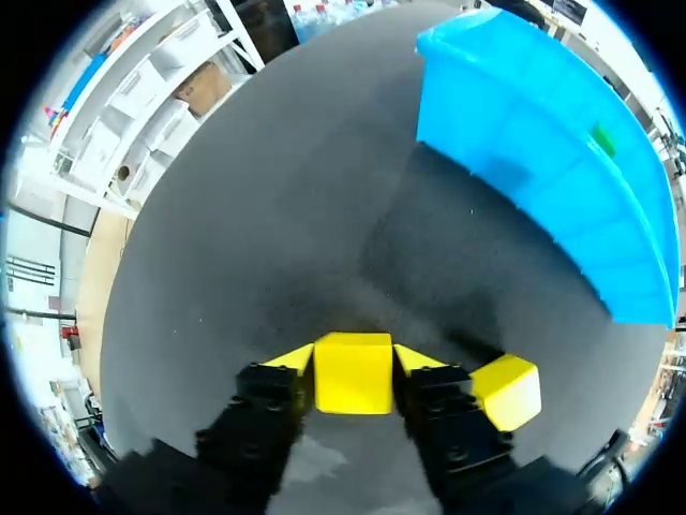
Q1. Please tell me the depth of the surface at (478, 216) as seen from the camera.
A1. 11.2 cm

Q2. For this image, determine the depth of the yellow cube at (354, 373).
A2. 8.3 cm

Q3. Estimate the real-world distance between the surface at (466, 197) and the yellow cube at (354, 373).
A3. 10.8 cm

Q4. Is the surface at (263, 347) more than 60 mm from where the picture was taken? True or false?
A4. true

